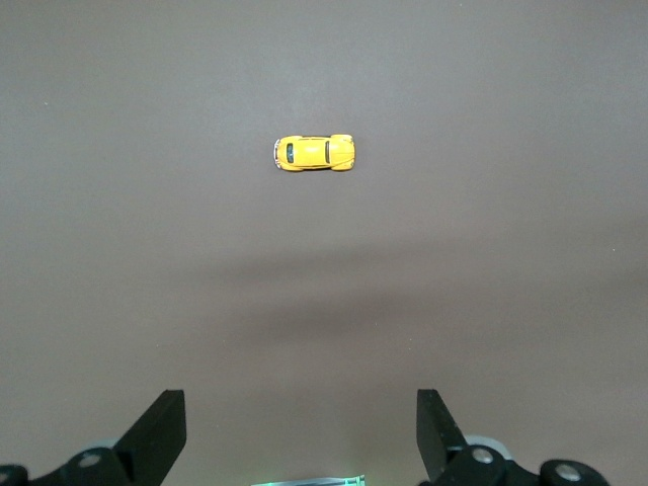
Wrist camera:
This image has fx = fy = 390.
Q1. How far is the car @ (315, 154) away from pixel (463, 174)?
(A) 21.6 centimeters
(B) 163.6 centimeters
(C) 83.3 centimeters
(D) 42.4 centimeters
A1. (A) 21.6 centimeters

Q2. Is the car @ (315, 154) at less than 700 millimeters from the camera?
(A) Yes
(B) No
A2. (A) Yes

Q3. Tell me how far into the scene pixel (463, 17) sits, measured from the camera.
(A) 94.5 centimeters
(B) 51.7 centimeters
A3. (B) 51.7 centimeters

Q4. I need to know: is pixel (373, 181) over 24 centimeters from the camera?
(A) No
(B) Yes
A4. (B) Yes

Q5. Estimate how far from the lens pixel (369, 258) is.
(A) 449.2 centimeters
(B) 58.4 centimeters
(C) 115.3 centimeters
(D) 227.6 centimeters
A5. (B) 58.4 centimeters

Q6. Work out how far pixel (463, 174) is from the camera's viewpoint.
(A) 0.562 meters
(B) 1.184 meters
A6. (A) 0.562 meters

